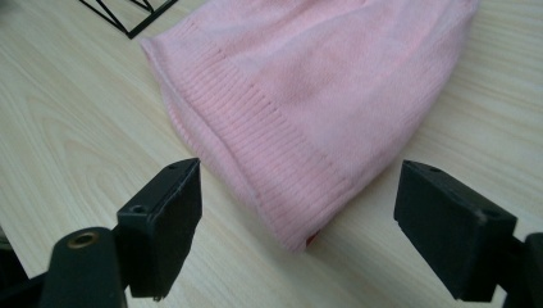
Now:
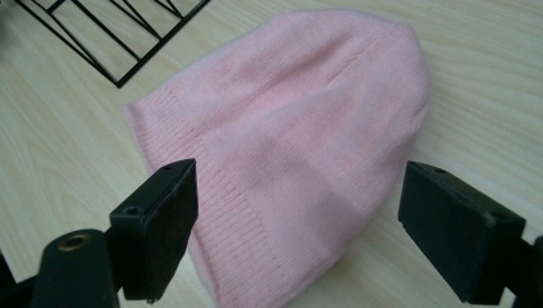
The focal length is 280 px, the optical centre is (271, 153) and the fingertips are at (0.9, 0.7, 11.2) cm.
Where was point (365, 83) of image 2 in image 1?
out of view
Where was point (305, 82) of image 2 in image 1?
[337, 6]
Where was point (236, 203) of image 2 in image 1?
[271, 118]
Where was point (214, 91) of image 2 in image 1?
[241, 17]
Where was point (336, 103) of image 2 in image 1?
[375, 13]
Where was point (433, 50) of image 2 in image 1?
out of view
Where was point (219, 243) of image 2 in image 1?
[255, 156]
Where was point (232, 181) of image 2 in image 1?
[267, 95]
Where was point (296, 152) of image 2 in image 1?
[337, 60]
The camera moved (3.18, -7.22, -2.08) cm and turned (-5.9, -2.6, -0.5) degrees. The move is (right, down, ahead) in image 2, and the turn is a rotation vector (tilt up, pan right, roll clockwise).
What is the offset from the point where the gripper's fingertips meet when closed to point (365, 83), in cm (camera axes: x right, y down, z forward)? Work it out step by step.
Match in image 1: out of view, so can't triangulate
Depth ≈ 18.3 cm
Right of the camera = (x - centre x) * depth / focal length = (365 - 271) * 18.3 / 280 = 6.1 cm
Down from the camera = (y - centre y) * depth / focal length = (83 - 153) * 18.3 / 280 = -4.6 cm
Offset = (right, down, depth) - fingertips = (6.1, -4.6, 18.3) - (0.9, 0.7, 11.2) = (5.2, -5.3, 7.1) cm
Between the fingers? no
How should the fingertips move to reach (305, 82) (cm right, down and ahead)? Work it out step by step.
Match in image 1: (337, 6)
Lens distortion: small
Corrected for the turn = (337, 6) rotated by (5.9, 2.6, 0.5) degrees = (357, -35)
Disparity in y = -35 - 82 = -117 px
Pixels from centre = -35 - 153 = -188 px
Depth = (focal length * move down - pixels from centre * move ahead) / disparity = (280 * (-7.22) - (-188) * (-2.08)) / (-117) = (-2021.6 - 391.04) / (-117) = -2412.64 / (-117) = 20.6 cm
Right of the camera = (x - centre x) * depth / focal length = (305 - 271) * 20.6 / 280 = 2.5 cm
Down from the camera = (y - centre y) * depth / focal length = (82 - 153) * 20.6 / 280 = -5.2 cm
Offset = (right, down, depth) - fingertips = (2.5, -5.2, 20.6) - (0.9, 0.7, 11.2) = (1.6, -5.9, 9.4) cm
Between the fingers? no
